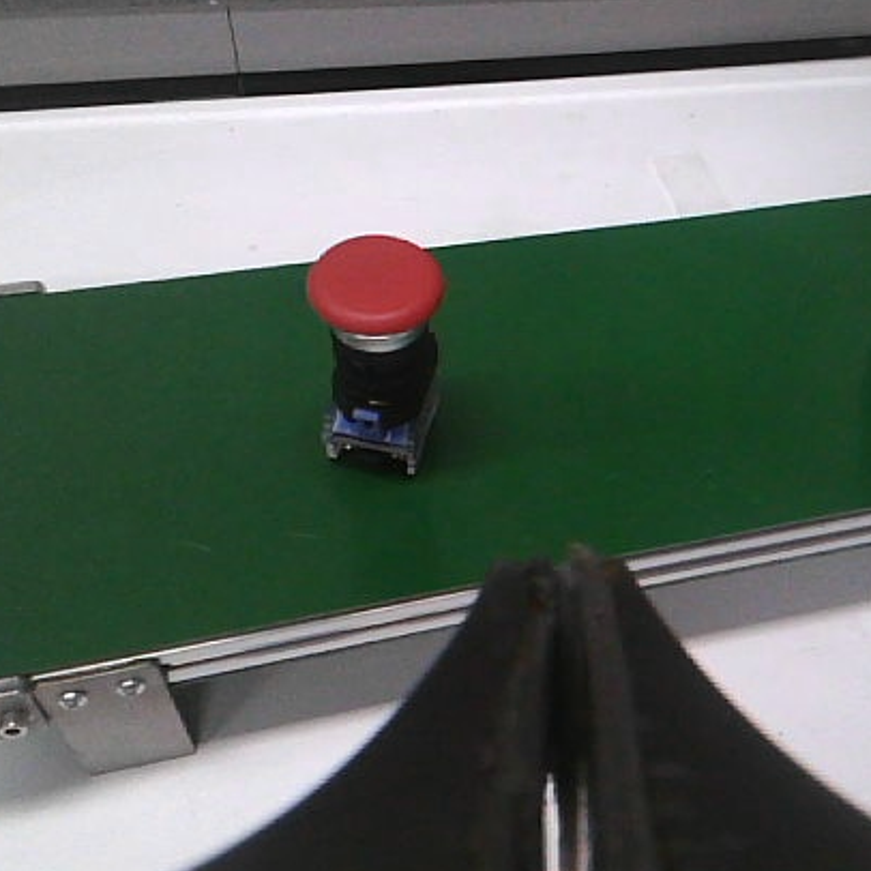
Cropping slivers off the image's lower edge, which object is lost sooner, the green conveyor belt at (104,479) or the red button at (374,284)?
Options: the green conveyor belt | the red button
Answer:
the green conveyor belt
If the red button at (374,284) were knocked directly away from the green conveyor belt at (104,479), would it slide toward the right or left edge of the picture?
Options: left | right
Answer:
right
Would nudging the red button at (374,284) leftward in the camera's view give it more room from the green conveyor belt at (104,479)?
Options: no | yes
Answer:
no
